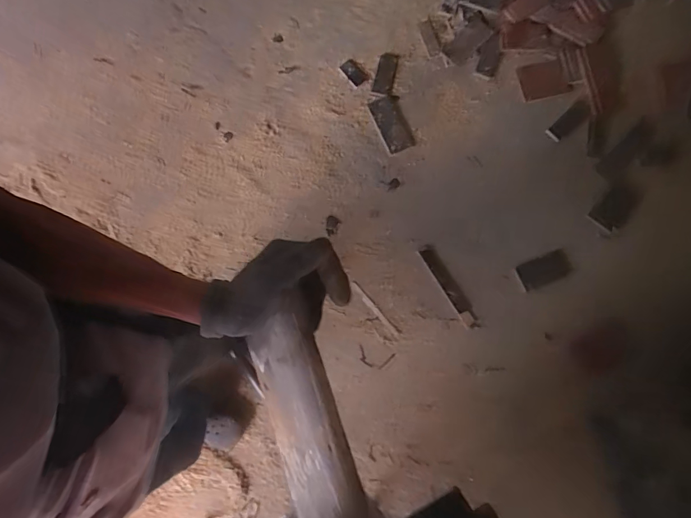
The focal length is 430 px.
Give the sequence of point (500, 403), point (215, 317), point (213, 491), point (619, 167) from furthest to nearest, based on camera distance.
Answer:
point (619, 167) > point (500, 403) > point (213, 491) > point (215, 317)

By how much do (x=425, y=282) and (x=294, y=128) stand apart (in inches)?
28.49

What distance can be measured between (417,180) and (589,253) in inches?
25.49

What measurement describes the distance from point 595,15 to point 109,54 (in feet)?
6.052

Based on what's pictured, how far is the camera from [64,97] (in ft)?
5.217

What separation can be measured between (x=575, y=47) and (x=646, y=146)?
440 millimetres

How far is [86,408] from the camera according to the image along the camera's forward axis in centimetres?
37.1

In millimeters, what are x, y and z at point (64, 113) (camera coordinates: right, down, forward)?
(-1083, -561, 1557)

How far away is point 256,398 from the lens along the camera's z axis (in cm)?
139.4

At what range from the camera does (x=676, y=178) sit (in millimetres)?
1697

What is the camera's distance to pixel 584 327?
4.988 ft

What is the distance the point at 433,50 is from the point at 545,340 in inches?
42.98

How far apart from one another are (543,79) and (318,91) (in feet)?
2.743

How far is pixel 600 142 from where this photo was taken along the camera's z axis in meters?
1.659

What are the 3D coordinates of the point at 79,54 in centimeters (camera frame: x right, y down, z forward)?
(-104.9, -80.8, 160.2)

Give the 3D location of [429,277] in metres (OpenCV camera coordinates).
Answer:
(0.279, 0.062, 1.498)

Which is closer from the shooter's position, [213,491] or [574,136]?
[213,491]

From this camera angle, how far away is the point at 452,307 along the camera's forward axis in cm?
149.6

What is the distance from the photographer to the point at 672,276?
5.165 feet

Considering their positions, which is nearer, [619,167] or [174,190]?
[174,190]

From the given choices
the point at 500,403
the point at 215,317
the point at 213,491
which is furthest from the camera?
the point at 500,403

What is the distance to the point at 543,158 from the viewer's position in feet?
5.434
